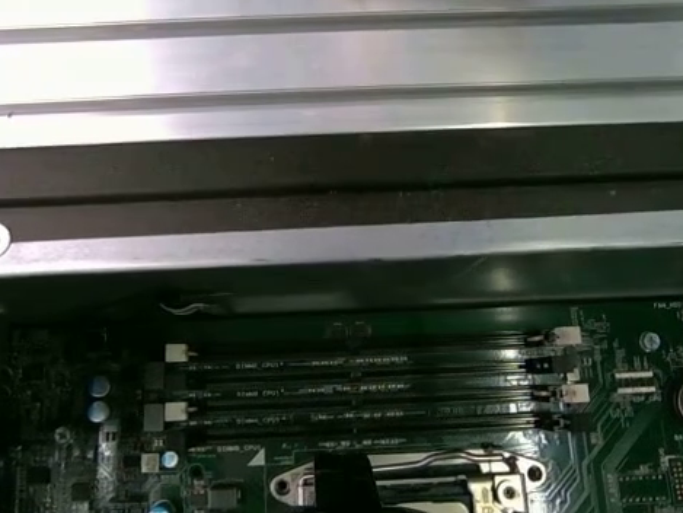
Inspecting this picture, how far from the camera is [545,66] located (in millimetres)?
282

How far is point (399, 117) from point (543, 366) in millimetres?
128

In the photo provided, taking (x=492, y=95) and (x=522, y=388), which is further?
(x=492, y=95)

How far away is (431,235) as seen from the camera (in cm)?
8.2

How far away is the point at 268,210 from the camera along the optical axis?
81 millimetres

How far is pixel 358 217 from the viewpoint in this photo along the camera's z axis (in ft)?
0.268

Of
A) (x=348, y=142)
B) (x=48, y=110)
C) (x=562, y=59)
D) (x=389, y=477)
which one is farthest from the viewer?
(x=562, y=59)

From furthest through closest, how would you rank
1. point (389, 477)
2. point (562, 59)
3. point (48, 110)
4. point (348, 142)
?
1. point (562, 59)
2. point (48, 110)
3. point (389, 477)
4. point (348, 142)

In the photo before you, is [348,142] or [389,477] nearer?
[348,142]

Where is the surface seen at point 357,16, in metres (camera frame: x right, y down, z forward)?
(0.008, -0.118, 0.282)

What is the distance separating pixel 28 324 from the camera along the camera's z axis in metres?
0.216

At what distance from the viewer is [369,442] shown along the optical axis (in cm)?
21.7

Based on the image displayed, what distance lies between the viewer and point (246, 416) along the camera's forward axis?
0.216m

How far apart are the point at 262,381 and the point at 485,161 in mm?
157

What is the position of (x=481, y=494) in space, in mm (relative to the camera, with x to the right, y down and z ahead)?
(50, 86, 211)

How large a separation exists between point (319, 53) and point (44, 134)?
13.6 centimetres

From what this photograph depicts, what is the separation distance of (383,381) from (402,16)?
17.7cm

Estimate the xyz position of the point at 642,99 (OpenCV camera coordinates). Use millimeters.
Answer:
(144, -75, 282)

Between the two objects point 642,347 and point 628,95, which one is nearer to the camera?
point 642,347

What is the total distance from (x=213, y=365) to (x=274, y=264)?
147 mm

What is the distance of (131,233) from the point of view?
80mm

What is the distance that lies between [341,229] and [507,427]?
168 millimetres

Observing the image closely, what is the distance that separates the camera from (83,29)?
0.273 m
